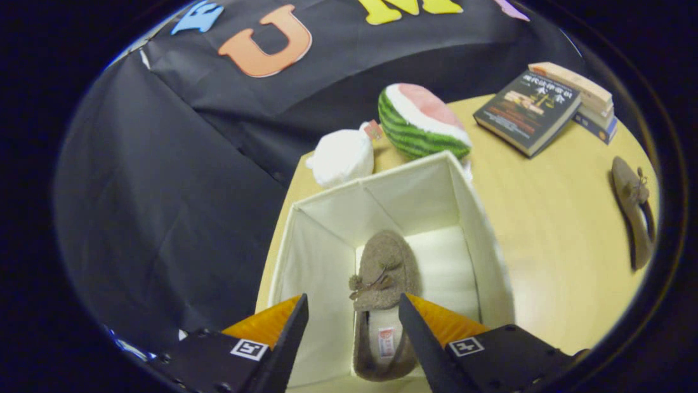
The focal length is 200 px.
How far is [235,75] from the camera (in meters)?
0.517

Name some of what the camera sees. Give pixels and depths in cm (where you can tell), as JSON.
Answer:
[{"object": "cream fabric storage box", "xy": [473, 229]}, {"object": "white soft toy", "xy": [341, 159], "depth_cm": 38.7}, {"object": "small bow", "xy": [384, 279]}, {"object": "plush watermelon slice", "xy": [422, 121], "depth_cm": 30.8}]

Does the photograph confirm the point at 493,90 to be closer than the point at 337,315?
No

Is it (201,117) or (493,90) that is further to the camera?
(201,117)

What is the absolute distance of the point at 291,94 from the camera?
1.945ft

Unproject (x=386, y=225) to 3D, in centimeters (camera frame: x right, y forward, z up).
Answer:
(5.0, 27.0, -4.4)

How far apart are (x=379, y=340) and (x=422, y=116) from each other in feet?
1.331

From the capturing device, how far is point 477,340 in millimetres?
53

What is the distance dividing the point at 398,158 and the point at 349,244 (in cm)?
26.5

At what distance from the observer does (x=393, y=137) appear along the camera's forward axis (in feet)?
1.198

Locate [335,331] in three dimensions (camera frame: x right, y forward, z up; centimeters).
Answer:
(-2.1, 20.9, -20.0)

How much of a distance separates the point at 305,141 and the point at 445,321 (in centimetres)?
76.8

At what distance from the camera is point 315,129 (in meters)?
0.701

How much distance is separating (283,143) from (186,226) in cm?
55.0

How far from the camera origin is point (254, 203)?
0.827 meters

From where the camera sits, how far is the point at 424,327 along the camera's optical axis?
0.274 feet

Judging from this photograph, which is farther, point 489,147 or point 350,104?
point 350,104

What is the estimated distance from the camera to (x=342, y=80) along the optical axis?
55.2cm
